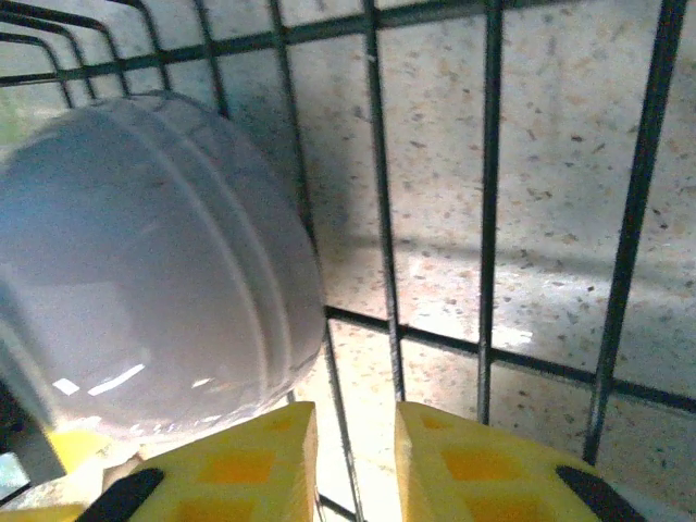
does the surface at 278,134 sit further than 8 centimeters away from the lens yes
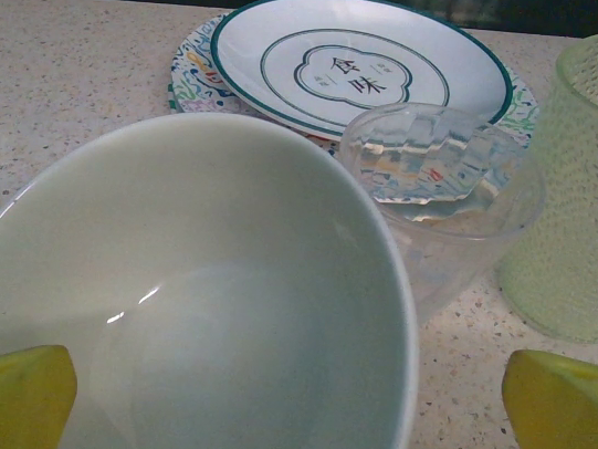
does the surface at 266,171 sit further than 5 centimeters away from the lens yes
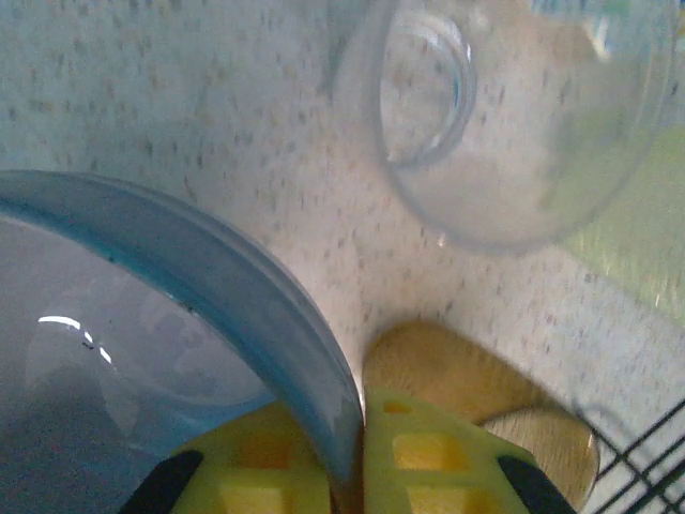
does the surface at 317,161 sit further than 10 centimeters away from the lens yes
